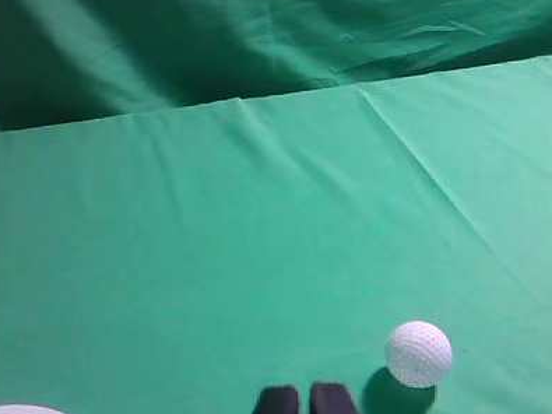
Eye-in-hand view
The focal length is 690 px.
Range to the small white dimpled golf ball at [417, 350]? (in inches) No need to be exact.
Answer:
16 inches
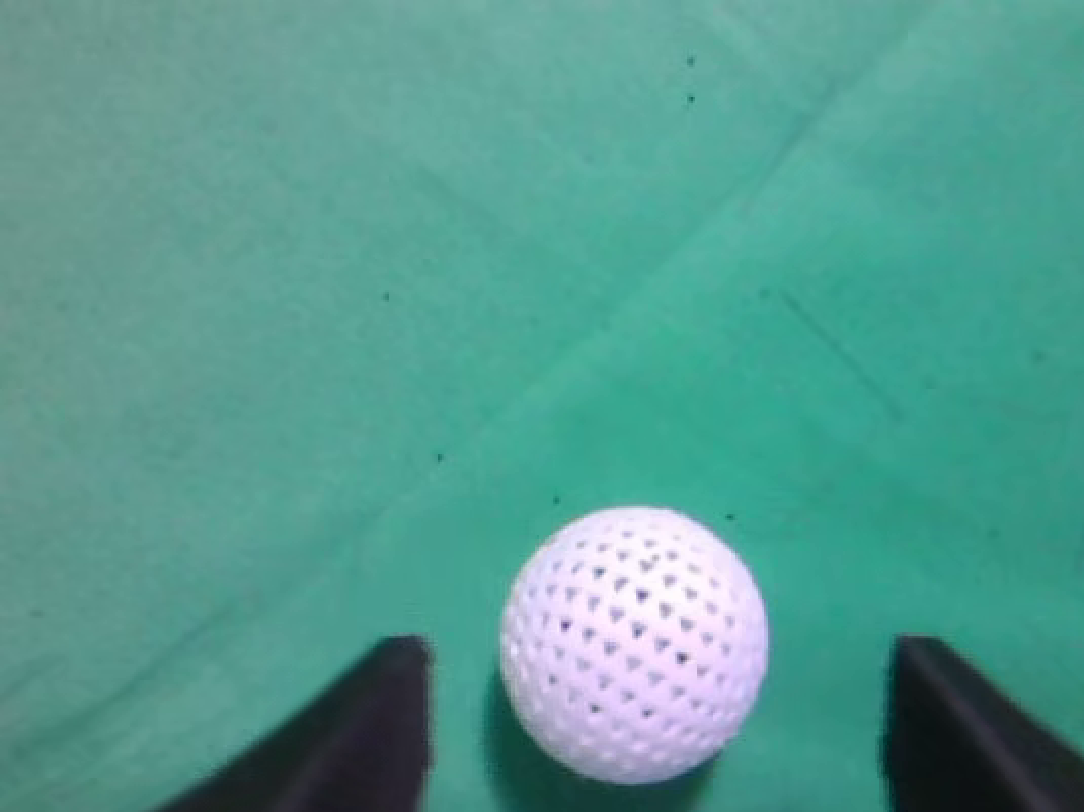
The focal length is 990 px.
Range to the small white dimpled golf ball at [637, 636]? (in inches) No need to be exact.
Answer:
5 inches
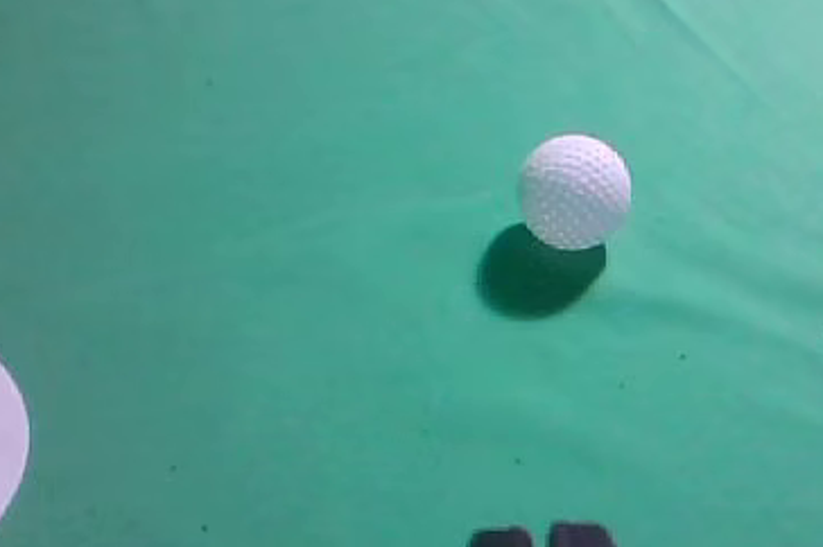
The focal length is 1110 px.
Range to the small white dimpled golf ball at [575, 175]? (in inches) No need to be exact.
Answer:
15 inches
